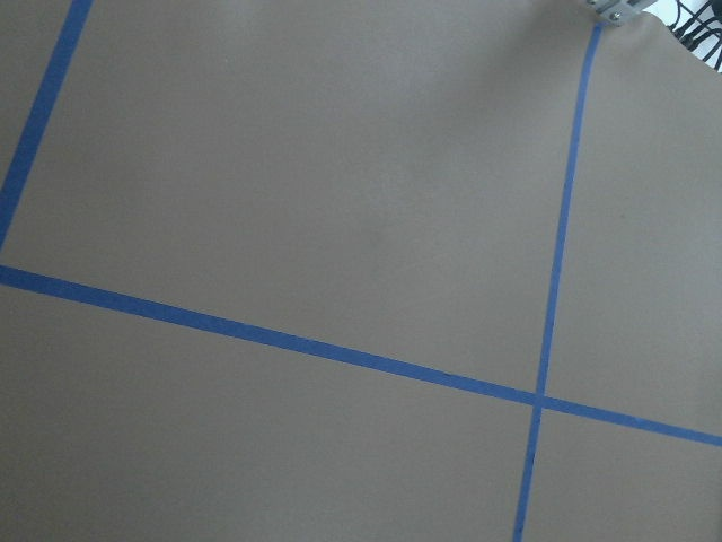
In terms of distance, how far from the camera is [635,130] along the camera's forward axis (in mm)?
514

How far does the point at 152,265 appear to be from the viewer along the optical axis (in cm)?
31.6

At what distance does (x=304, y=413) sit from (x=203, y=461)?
68 millimetres

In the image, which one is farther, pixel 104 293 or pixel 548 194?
pixel 548 194

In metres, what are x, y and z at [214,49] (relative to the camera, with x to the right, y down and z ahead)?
(-0.096, -0.147, 0.343)

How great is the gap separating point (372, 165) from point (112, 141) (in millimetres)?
174

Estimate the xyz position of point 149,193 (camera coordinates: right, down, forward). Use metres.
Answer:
(-0.129, -0.048, 0.318)

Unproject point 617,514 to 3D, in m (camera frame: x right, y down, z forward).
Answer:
(0.228, 0.214, 0.464)

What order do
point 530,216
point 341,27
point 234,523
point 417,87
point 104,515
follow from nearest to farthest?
1. point 104,515
2. point 234,523
3. point 341,27
4. point 417,87
5. point 530,216

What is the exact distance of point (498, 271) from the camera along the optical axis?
42.8 cm

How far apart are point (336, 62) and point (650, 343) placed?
1.269 ft

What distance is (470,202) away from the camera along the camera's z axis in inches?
16.62

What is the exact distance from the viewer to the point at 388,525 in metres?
0.368

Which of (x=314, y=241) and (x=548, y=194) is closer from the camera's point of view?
(x=314, y=241)

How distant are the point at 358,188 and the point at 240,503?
0.224 m

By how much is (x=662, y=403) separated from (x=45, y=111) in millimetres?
555

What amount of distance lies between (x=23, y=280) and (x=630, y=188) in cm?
50.3

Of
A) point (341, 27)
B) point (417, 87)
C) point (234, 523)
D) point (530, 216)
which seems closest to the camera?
point (234, 523)

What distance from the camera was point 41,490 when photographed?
282mm

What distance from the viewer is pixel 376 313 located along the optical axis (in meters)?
0.377

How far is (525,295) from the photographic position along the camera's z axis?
0.438 metres

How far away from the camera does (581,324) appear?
18.24 inches

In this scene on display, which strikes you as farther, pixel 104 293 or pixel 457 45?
pixel 457 45
